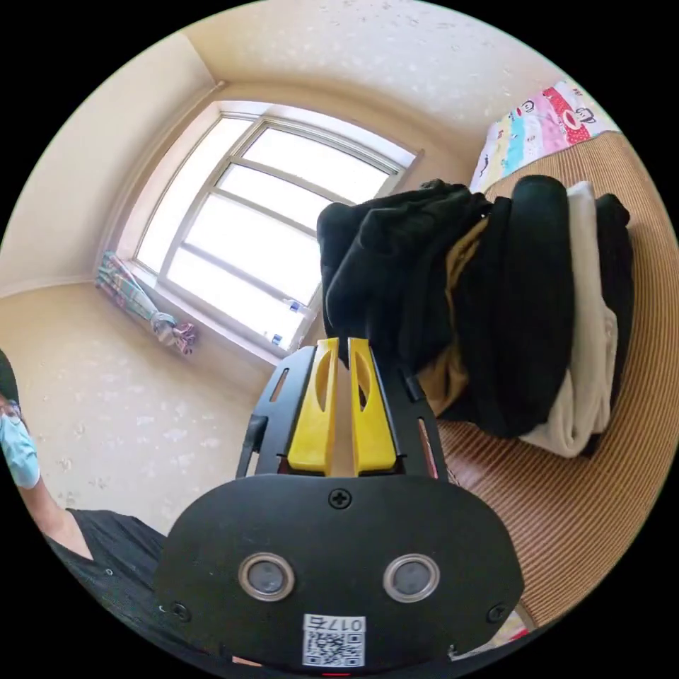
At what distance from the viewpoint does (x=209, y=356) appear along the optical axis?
1.195 metres

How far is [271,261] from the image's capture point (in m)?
1.236

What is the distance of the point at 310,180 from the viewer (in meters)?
1.117

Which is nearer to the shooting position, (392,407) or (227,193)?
(392,407)

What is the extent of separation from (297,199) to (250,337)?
101.5 cm

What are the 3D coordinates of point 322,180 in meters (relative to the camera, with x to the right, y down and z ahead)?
(-0.133, -1.193, 1.125)

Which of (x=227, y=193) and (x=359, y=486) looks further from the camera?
(x=227, y=193)

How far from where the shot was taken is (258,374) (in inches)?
49.69

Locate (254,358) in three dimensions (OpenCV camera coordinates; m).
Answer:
(-0.561, 0.075, 1.225)

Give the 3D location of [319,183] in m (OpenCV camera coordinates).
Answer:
(-0.152, -1.160, 1.129)

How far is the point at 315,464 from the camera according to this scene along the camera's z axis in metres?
0.059

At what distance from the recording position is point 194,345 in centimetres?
116.5

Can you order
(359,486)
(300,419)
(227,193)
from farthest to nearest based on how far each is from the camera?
(227,193) → (300,419) → (359,486)

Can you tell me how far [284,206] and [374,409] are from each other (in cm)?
151.0

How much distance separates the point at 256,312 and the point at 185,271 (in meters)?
0.694

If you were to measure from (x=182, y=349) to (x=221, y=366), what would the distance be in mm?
292

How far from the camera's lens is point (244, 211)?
1.129m

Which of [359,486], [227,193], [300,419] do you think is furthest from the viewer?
[227,193]

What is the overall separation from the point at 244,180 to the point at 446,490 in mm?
1788

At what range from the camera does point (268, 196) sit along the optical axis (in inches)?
43.74

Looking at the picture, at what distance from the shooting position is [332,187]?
1.148m

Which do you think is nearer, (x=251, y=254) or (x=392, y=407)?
(x=392, y=407)

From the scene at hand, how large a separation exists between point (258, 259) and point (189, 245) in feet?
1.994
